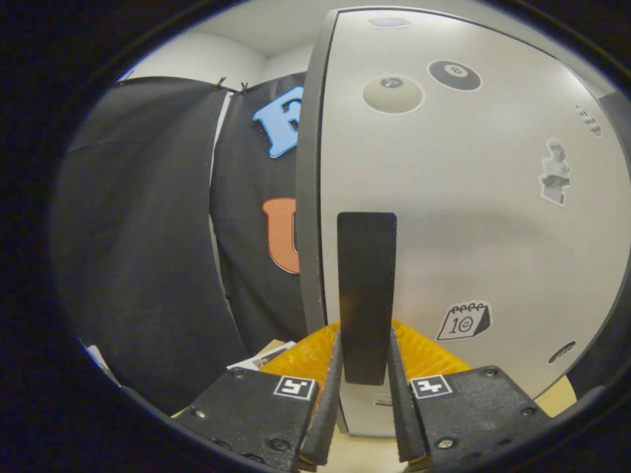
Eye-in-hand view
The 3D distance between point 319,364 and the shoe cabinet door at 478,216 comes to 14 cm.
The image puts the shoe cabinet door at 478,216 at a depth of 11 cm.
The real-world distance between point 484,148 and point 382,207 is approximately 9 cm.
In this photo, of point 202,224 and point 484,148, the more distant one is point 202,224.
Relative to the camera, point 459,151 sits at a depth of 11 cm.
